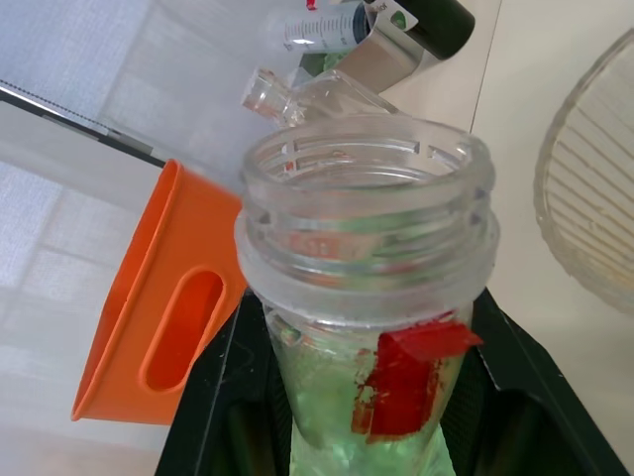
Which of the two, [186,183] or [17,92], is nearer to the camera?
[186,183]

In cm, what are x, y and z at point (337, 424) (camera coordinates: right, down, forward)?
(0.4, 3.0, 6.3)

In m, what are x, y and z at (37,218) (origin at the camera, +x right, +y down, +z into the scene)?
(-0.371, -0.024, 0.524)

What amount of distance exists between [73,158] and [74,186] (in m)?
0.041

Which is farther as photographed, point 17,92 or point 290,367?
point 17,92

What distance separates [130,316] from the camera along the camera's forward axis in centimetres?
24.2

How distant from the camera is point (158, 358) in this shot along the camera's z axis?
25.5 centimetres

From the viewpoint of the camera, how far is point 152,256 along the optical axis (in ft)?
0.782

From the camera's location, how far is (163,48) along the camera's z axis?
2.044 feet

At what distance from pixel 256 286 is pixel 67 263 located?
0.574 metres

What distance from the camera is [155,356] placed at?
0.254 metres

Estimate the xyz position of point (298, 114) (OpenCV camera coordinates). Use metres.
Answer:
(-0.011, -0.086, 0.278)

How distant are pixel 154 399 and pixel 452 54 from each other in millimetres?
340

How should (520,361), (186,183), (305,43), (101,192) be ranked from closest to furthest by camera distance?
(520,361), (186,183), (305,43), (101,192)

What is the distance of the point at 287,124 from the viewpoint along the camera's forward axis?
0.941 feet

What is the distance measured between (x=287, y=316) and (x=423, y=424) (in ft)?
0.092

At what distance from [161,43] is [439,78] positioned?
486 mm

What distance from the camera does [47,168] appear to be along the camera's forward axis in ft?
1.748

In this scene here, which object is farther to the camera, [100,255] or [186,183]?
[100,255]

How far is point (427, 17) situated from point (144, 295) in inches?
11.03

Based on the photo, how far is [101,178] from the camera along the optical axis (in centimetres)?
56.0

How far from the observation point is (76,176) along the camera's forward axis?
1.795 ft

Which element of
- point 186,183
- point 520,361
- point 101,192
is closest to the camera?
point 520,361
